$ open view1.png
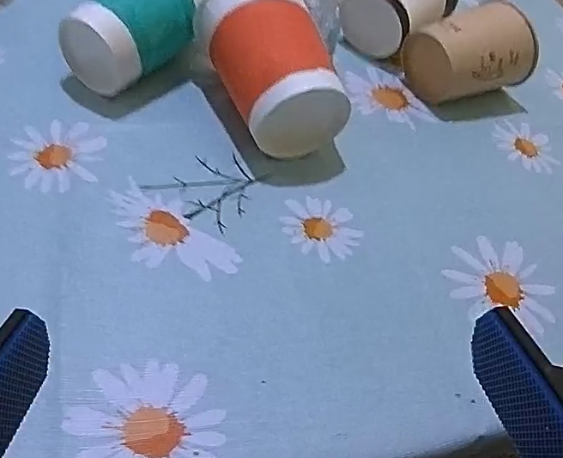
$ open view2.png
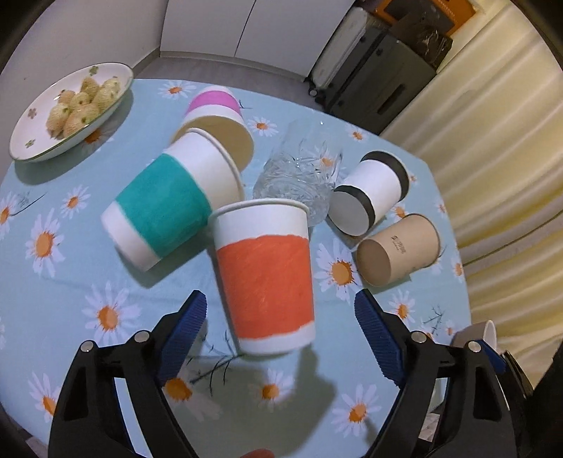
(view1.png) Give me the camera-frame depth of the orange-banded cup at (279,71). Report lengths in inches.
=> 10.0 in.
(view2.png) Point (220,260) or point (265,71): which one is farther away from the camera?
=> Point (265,71).
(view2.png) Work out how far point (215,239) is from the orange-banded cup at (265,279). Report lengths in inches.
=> 1.7 in.
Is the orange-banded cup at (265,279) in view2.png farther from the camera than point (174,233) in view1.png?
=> No.
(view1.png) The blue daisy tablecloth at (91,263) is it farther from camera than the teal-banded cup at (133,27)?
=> No.
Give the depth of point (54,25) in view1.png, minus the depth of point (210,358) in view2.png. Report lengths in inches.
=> 7.8 in.
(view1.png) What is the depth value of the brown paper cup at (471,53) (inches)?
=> 12.6 in.
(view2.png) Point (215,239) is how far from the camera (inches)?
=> 5.4 in.
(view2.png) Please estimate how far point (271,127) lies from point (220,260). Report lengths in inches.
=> 8.2 in.
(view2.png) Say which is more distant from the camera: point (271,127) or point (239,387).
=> Point (271,127).
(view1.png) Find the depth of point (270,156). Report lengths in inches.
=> 11.5 in.
